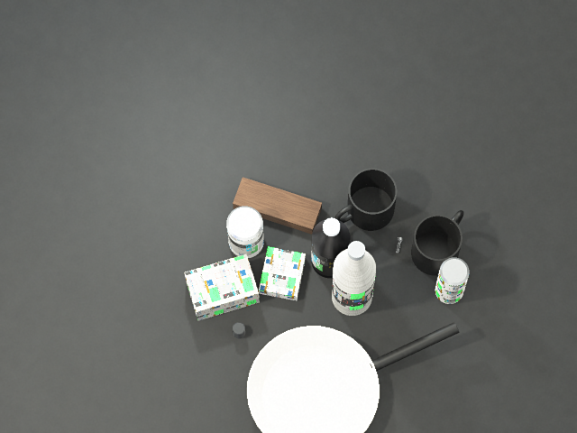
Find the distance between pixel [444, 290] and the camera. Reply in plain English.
Pixel [444, 290] sits 3.51 m from the camera.

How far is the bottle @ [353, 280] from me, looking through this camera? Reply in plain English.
The image puts the bottle @ [353, 280] at a depth of 3.39 m.

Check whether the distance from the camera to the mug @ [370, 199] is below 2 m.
No

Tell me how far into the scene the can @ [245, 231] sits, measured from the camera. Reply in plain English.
The can @ [245, 231] is at a depth of 3.50 m.

